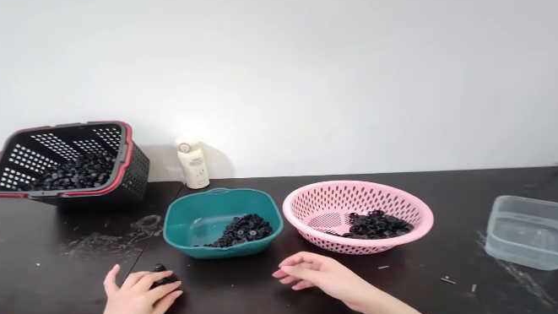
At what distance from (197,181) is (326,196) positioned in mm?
348

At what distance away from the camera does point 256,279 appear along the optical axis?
41.2cm

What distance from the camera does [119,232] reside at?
52.3 cm

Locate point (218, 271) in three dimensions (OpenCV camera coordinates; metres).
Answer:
(-0.102, 0.267, 0.424)

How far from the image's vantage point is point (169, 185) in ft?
2.502

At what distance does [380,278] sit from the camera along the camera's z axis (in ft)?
1.391

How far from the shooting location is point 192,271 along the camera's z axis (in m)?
0.417

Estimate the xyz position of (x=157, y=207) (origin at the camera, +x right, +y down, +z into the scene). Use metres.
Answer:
(-0.315, 0.166, 0.638)

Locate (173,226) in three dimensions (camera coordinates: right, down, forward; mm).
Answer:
(-199, 171, 463)

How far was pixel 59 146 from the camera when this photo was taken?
0.658 meters

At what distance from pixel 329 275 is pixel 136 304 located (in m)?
0.263

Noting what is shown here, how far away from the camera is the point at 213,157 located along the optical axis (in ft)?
2.539

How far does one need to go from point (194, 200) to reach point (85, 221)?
0.323m

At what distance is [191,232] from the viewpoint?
0.510m

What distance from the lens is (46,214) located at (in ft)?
1.999
